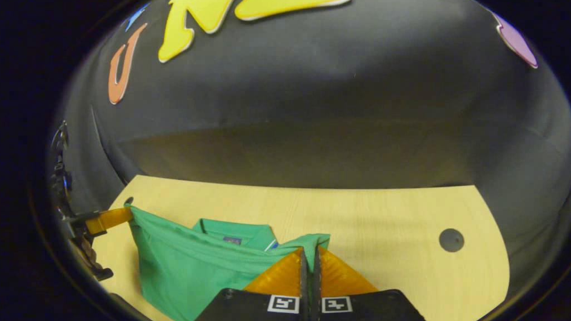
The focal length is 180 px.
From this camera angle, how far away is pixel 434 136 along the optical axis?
0.189 metres

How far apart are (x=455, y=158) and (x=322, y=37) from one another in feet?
0.974

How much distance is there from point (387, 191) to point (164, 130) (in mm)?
479

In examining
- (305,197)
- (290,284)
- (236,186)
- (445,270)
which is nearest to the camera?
(290,284)

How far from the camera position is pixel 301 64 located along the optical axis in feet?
0.571

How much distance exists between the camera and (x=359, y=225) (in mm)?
251

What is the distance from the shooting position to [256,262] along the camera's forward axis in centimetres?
18.2

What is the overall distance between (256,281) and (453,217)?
1.119 ft

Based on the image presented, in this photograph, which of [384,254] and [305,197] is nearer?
[384,254]

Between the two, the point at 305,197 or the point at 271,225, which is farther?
the point at 305,197

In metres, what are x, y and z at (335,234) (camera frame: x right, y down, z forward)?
(0.075, 0.130, 0.247)

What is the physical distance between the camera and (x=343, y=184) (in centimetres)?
32.0

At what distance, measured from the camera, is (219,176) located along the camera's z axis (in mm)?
383

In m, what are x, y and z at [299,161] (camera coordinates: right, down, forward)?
(0.022, 0.003, 0.294)

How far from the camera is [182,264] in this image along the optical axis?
0.206 m

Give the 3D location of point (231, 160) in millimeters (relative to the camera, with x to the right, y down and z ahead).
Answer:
(-102, -2, 326)

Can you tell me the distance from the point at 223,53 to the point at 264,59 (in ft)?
0.222

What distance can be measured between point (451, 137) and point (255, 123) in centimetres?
29.6

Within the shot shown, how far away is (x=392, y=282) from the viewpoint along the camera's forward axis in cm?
14.8

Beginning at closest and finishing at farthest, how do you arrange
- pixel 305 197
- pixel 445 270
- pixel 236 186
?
pixel 445 270, pixel 305 197, pixel 236 186

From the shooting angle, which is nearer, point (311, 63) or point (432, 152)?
point (311, 63)

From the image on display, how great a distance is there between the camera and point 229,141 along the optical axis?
0.945ft

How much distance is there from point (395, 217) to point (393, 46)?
0.948 ft
